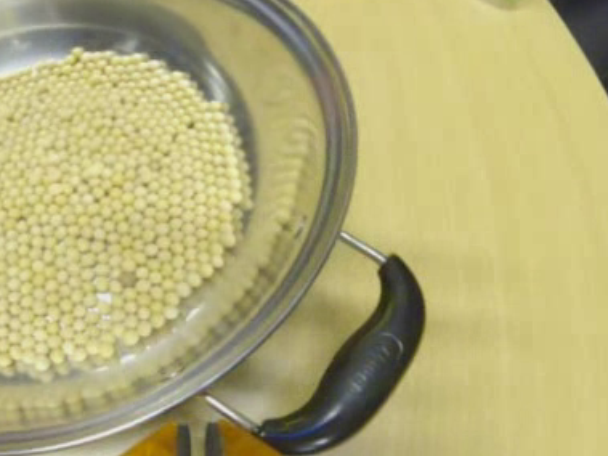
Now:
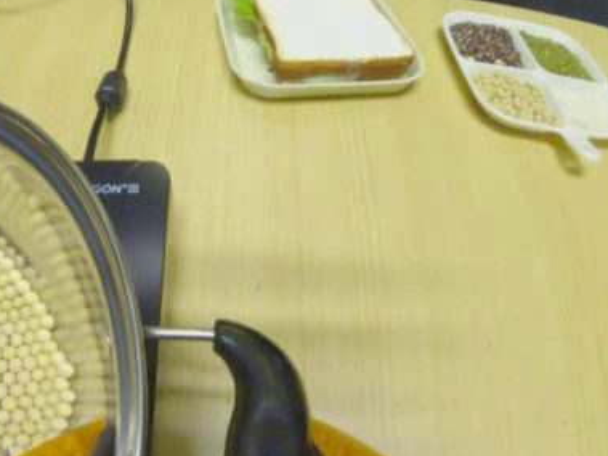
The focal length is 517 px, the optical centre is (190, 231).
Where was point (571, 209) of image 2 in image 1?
hidden
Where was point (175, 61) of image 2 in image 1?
out of view
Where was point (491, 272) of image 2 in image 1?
hidden
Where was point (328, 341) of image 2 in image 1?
out of view
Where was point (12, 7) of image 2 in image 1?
out of view
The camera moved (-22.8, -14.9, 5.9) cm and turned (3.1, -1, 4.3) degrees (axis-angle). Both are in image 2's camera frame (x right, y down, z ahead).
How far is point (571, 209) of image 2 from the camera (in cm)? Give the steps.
Match in image 1: hidden, so can't triangulate
Estimated depth ~ 29.3 cm
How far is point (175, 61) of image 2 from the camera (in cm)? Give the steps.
Match in image 1: out of view, so can't triangulate
Estimated depth ~ 39.3 cm
